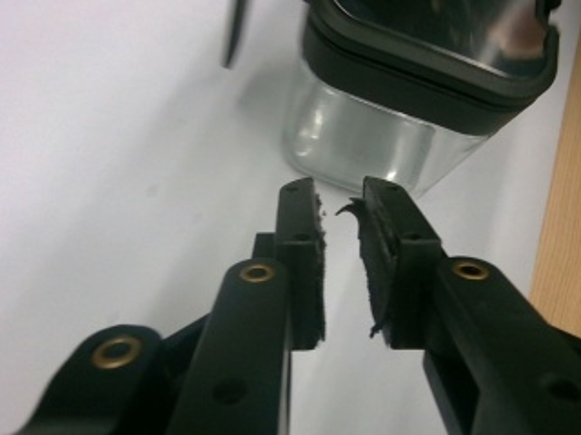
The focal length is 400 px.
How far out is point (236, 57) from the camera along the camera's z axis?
0.20 metres

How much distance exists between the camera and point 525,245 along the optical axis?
19.0 cm

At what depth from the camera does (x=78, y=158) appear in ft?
0.58

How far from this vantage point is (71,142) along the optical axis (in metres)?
0.18

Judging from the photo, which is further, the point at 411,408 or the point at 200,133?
the point at 200,133

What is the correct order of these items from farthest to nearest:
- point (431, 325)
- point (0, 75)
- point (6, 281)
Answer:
point (0, 75) > point (6, 281) > point (431, 325)

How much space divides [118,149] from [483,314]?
0.17m

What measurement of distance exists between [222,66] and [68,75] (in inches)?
2.81

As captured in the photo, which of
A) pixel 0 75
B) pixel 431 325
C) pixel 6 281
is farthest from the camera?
pixel 0 75

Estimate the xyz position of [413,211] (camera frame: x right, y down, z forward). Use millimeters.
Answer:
(28, -1, 88)

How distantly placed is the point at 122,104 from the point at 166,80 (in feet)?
0.08

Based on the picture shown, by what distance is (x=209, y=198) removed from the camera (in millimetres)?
178

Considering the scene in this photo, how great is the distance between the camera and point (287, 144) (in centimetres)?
18.9

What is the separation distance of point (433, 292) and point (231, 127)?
0.14 metres

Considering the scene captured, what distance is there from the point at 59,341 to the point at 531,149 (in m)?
0.24

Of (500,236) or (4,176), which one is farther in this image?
(500,236)

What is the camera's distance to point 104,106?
0.18m

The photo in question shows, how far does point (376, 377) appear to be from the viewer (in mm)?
161

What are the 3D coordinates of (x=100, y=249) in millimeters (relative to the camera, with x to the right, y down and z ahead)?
(-77, 13, 164)

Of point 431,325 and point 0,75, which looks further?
point 0,75

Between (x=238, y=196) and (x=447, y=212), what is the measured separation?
102mm

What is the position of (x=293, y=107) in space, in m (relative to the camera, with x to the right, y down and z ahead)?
(0.002, -0.054, 0.193)

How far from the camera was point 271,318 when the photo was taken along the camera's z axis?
2.55 inches
